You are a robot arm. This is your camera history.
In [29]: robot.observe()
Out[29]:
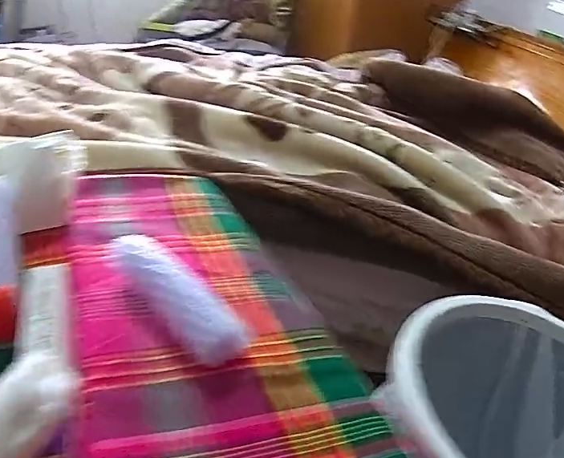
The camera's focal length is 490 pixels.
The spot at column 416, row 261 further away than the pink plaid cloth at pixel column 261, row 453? Yes
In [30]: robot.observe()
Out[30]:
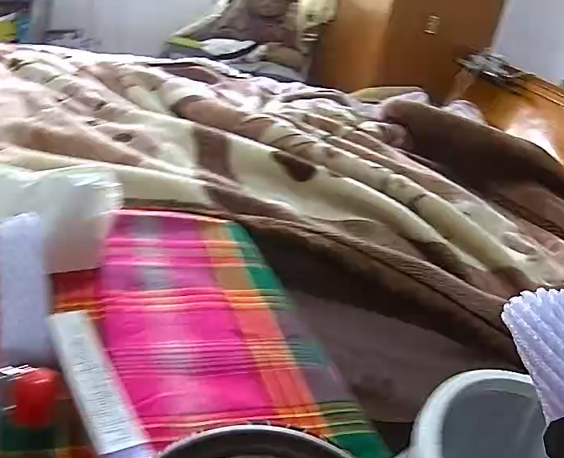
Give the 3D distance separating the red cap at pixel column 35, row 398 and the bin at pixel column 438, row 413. 0.258 meters
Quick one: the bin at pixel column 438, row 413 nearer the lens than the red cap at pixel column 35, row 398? No
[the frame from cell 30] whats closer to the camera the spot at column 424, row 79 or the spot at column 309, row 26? The spot at column 424, row 79
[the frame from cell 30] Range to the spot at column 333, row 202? 0.748 meters
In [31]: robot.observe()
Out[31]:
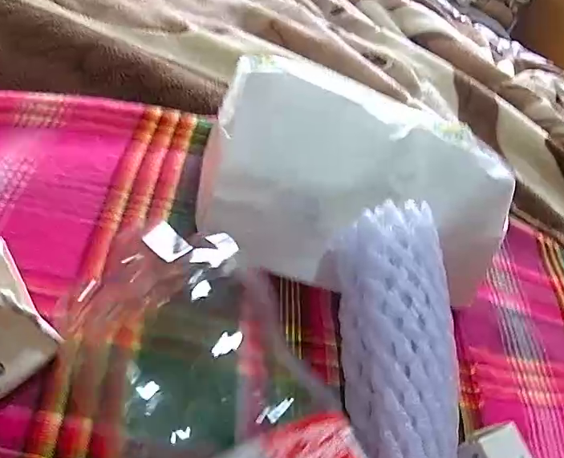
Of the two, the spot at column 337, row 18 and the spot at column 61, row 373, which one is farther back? The spot at column 337, row 18
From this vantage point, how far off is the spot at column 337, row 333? 0.197 meters
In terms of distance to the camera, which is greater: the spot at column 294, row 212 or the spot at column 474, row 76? The spot at column 474, row 76
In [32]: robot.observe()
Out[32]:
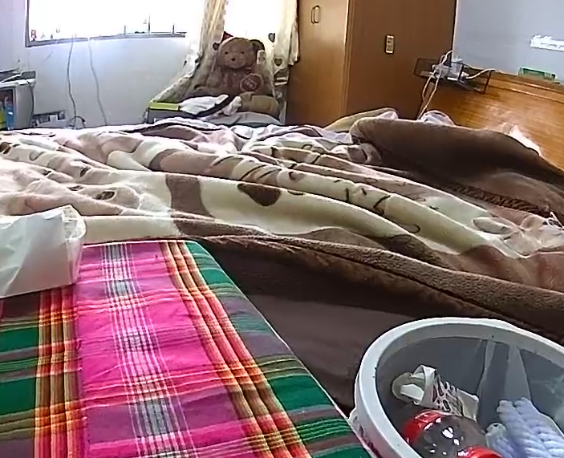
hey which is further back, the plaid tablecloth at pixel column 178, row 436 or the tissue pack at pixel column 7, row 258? The tissue pack
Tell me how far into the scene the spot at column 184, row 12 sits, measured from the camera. 2.556 meters
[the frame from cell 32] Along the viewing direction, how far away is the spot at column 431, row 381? 0.358 meters
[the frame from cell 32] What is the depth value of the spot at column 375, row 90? 2.143 meters
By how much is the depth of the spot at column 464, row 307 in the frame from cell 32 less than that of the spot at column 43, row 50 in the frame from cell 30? 0.777 meters
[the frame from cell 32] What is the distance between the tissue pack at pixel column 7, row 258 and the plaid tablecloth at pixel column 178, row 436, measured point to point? 0.239 meters
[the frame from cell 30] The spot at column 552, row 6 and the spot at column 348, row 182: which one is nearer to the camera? The spot at column 348, row 182
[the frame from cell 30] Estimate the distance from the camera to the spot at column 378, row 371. 0.615 meters
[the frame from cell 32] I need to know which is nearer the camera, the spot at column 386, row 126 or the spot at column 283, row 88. The spot at column 386, row 126
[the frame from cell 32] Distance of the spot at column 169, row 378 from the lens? 0.312 meters
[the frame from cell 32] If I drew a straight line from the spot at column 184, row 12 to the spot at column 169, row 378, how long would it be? 2.649 meters
